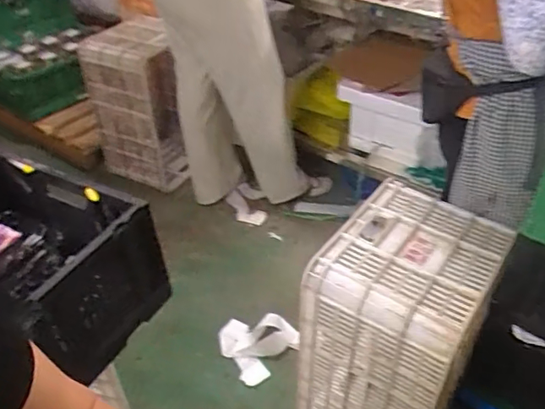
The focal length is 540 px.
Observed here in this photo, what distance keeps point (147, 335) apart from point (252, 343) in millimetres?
345

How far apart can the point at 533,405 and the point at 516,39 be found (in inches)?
29.50

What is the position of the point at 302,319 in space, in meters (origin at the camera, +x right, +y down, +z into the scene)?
(0.067, 0.252, 1.171)

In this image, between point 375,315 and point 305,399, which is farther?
point 305,399

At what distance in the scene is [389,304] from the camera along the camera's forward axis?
1.03 metres

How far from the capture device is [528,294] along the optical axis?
1030mm

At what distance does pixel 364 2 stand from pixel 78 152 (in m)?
1.59

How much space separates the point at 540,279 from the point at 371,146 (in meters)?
1.25

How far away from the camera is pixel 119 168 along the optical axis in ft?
8.33

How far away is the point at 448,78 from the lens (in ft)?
3.82

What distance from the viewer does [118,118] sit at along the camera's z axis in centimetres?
237.9

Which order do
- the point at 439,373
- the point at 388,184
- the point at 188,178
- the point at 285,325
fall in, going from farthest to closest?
the point at 188,178 > the point at 285,325 > the point at 388,184 > the point at 439,373

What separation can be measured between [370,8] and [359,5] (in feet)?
0.14

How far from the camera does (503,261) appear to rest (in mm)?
1051

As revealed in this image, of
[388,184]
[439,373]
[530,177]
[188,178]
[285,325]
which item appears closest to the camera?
[439,373]

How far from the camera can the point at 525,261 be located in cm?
100.3

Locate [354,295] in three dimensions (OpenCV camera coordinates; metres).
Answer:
(0.162, 0.179, 1.055)

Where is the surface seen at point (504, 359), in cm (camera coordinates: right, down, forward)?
(48.8, 32.7, 112.9)

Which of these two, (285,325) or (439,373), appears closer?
(439,373)

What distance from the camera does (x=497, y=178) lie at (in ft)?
3.83

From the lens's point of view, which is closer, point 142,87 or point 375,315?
point 375,315

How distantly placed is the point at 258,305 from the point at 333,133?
0.83 metres

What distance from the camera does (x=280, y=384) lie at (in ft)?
5.14
